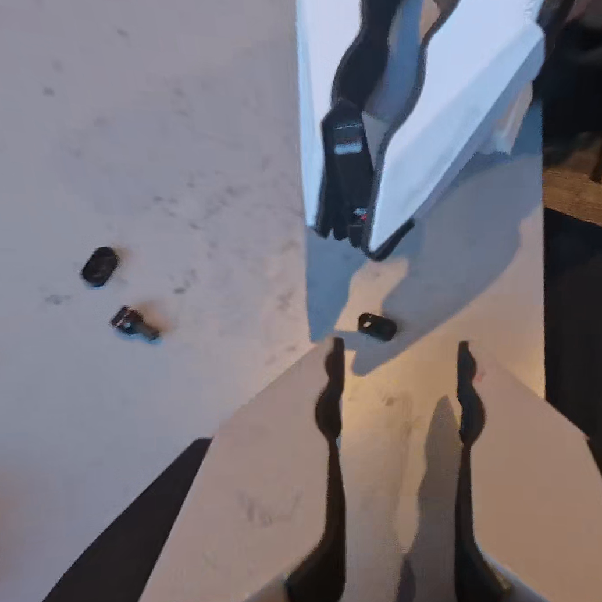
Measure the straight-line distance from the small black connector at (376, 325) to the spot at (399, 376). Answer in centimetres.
About 2.1 centimetres.

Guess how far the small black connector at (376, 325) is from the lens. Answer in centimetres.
About 17.8 centimetres.

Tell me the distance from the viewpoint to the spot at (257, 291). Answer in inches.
About 7.6 inches.

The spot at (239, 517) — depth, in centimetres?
About 7.6 centimetres.

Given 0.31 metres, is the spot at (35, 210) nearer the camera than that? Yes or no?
Yes.

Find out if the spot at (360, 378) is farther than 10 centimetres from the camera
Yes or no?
Yes.

